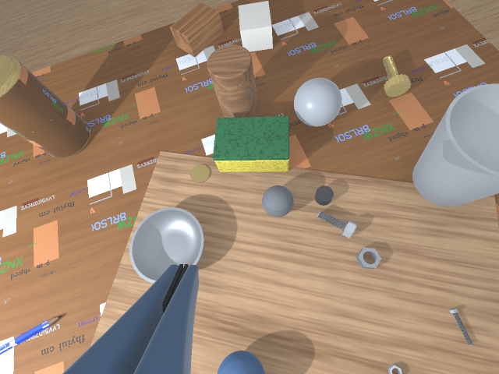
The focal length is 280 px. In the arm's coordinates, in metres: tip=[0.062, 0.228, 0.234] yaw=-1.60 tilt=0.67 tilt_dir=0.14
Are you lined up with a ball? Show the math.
Ball: at (277, 201)
Where the gripper would land if lowered vertically: (239, 289)
Gap right in the picture ≈ 0.045 m
Gap up in the picture ≈ 0.084 m
Picture right, in the arm's axes = (cos(yaw), sin(yaw)) = (cos(-1.60), sin(-1.60)) = (-0.029, -1.000)
Picture up, in the arm's axes = (-sin(yaw), cos(yaw)) = (1.000, -0.029)
Move = gap right · picture right + gap up · picture up = 0.045 · (-0.029, -1.000) + 0.084 · (1.000, -0.029) = (0.083, -0.047) m
Goal = tip + move = (0.062, 0.228) + (0.083, -0.047) = (0.145, 0.181) m
Length of the move = √(0.083² + (-0.047)²) = 0.095 m
Lined up (within 0.02 m)? 0.095 ≥ 0.02, so no
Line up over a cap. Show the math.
Cap: at (323, 195)
Where the gripper would land if lowered vertically: (239, 289)
Gap right in the picture ≈ 0.094 m
Gap up in the picture ≈ 0.097 m
Picture right, in the arm's axes = (cos(yaw), sin(yaw)) = (cos(-1.60), sin(-1.60)) = (-0.029, -1.000)
Picture up, in the arm's axes = (-sin(yaw), cos(yaw)) = (1.000, -0.029)
Move = gap right · picture right + gap up · picture up = 0.094 · (-0.029, -1.000) + 0.097 · (1.000, -0.029) = (0.094, -0.097) m
Goal = tip + move = (0.062, 0.228) + (0.094, -0.097) = (0.156, 0.131) m
Length of the move = √(0.094² + (-0.097)²) = 0.135 m
Lined up before the move (within 0.02 m)? 0.135 ≥ 0.02, so no
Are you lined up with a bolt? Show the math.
Bolt: at (345, 227)
Where the gripper would land if lowered vertically: (239, 289)
Gap right in the picture ≈ 0.113 m
Gap up in the picture ≈ 0.061 m
Picture right, in the arm's axes = (cos(yaw), sin(yaw)) = (cos(-1.60), sin(-1.60)) = (-0.029, -1.000)
Picture up, in the arm's axes = (-sin(yaw), cos(yaw)) = (1.000, -0.029)
Move = gap right · picture right + gap up · picture up = 0.113 · (-0.029, -1.000) + 0.061 · (1.000, -0.029) = (0.058, -0.115) m
Goal = tip + move = (0.062, 0.228) + (0.058, -0.115) = (0.120, 0.113) m
Length of the move = √(0.058² + (-0.115)²) = 0.129 m
Lined up (within 0.02 m)? 0.129 ≥ 0.02, so no
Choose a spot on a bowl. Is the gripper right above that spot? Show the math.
Bowl: at (165, 242)
Where the gripper would land if lowered vertically: (239, 289)
Gap right in the picture ≈ -0.085 m
Gap up in the picture ≈ 0.050 m
Picture right, in the arm's axes = (cos(yaw), sin(yaw)) = (cos(-1.60), sin(-1.60)) = (-0.029, -1.000)
Picture up, in the arm's axes = (-sin(yaw), cos(yaw)) = (1.000, -0.029)
Move = gap right · picture right + gap up · picture up = -0.085 · (-0.029, -1.000) + 0.050 · (1.000, -0.029) = (0.052, 0.084) m
Goal = tip + move = (0.062, 0.228) + (0.052, 0.084) = (0.114, 0.312) m
Length of the move = √(0.052² + 0.084²) = 0.099 m
Lined up (within 0.02 m)? 0.099 ≥ 0.02, so no
